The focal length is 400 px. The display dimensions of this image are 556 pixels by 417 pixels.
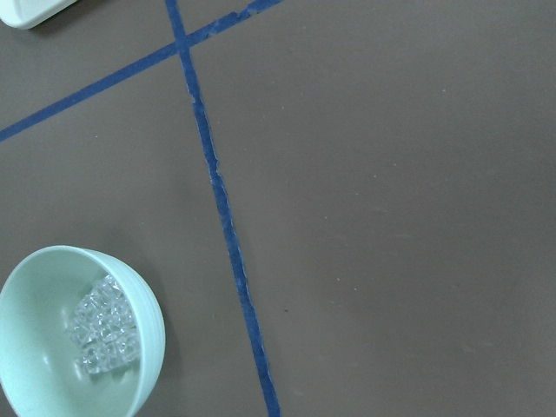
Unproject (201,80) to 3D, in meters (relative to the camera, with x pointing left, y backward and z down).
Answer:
(0.059, -0.305, -0.096)

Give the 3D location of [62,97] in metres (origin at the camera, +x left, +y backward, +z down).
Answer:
(0.190, -0.353, -0.096)

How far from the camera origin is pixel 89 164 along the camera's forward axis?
341 mm

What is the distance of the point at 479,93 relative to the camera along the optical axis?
0.786ft

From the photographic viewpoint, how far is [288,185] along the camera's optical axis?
0.280 m

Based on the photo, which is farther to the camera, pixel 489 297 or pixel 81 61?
pixel 81 61

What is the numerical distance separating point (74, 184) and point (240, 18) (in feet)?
0.647

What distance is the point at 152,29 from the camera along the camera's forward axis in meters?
0.322

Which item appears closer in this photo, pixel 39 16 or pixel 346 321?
pixel 346 321

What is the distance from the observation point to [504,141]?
23.5 cm

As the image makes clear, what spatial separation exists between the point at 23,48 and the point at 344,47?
11.92 inches

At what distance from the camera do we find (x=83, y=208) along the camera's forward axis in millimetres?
342

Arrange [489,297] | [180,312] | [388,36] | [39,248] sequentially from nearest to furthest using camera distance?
[489,297] < [388,36] < [180,312] < [39,248]

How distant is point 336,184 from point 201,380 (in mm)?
176

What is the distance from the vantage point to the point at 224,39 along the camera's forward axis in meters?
0.299

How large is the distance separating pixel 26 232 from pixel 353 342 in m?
0.304

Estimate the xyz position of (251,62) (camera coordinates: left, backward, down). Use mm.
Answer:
(20, -291, -104)

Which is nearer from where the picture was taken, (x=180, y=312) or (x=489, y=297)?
(x=489, y=297)

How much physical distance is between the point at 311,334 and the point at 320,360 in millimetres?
17

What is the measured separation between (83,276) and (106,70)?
0.171 metres

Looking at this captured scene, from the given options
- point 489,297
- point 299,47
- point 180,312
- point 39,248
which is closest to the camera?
point 489,297

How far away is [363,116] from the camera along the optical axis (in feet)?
0.862

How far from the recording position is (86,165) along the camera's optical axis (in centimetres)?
34.2
